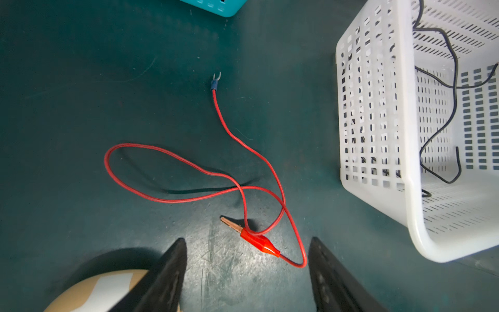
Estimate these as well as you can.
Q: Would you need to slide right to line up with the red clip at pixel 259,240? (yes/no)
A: yes
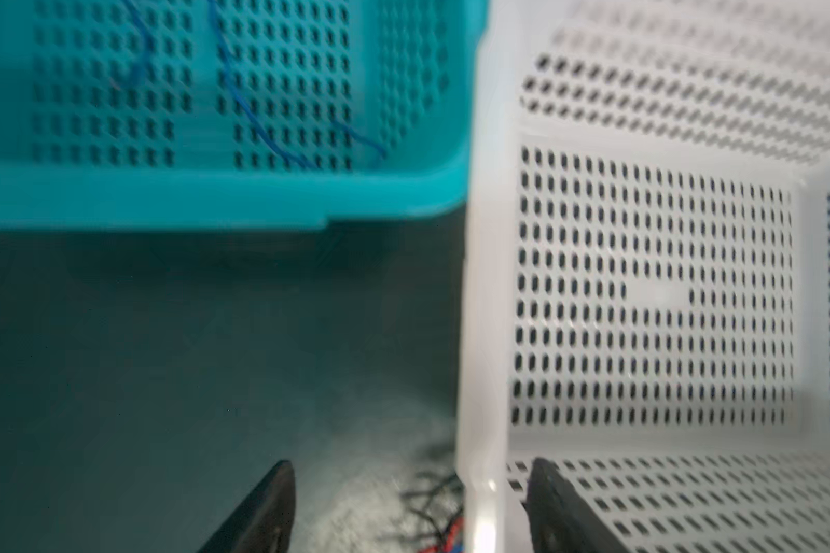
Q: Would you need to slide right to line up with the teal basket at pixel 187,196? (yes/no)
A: no
